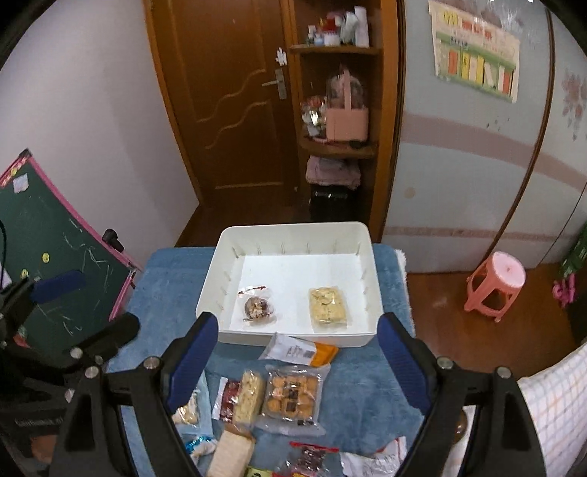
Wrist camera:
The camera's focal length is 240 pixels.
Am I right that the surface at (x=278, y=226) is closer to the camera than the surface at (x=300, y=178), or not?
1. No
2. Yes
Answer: 2
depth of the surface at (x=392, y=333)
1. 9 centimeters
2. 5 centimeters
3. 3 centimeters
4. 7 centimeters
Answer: 1
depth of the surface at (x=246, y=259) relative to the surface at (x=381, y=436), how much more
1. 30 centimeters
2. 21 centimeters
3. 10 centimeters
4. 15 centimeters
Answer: 1
